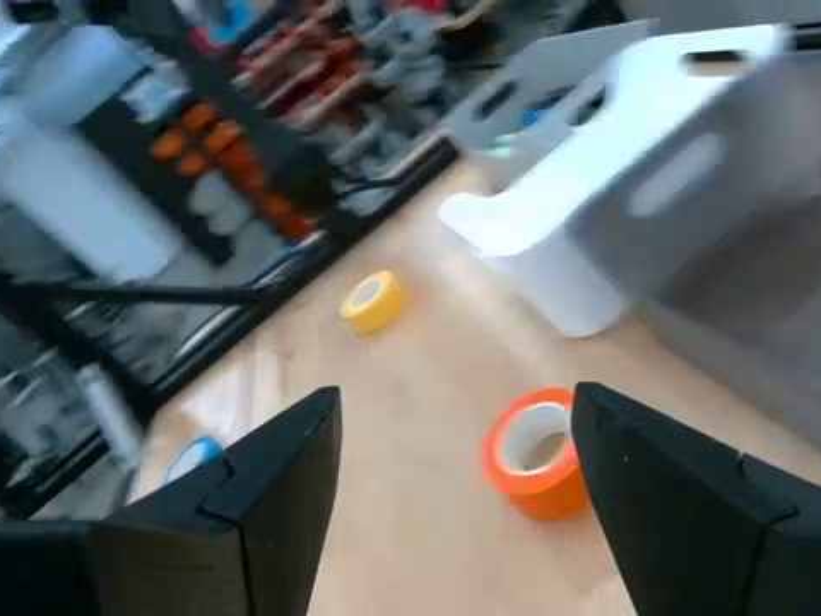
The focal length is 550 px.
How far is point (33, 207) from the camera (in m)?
3.77
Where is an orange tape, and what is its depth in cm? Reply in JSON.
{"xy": [549, 467], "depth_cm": 25.8}
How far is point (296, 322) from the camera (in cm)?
67.3
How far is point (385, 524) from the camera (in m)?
0.34
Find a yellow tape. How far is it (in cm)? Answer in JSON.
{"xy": [375, 302], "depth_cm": 51.2}
